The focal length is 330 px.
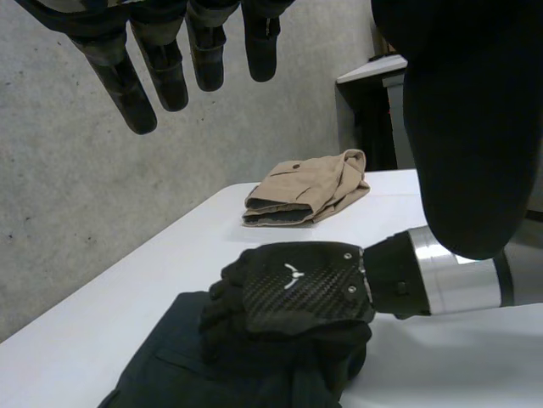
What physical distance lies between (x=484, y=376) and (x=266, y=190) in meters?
0.465

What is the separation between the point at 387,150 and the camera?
1.950m

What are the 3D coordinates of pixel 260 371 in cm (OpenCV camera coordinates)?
(-1.0, 13.9, 28.1)

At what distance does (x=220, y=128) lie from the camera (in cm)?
101.2

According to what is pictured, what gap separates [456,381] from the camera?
11.04 inches

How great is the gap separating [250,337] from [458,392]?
0.181 m

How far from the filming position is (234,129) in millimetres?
1067

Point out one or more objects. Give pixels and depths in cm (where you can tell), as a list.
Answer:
- tan garment (310,191): 61.2 cm
- dark navy garment (161,361)
- small white emblem (294,273): 25.3 cm
- table (103,323): 52.0 cm
- grey concrete wall (85,195): 68.4 cm

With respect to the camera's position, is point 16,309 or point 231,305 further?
point 16,309

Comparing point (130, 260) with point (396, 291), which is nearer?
point (396, 291)

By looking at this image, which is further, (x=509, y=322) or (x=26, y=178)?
(x=26, y=178)

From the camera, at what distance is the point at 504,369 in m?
0.278

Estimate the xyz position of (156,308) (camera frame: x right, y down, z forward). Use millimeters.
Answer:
(-179, 157, 512)

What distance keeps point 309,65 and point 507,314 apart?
1.365 meters

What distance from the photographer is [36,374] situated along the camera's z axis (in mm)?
454

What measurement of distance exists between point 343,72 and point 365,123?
32.4cm

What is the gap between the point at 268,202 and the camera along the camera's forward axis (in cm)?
64.6

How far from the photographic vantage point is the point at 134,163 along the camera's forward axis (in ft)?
2.549
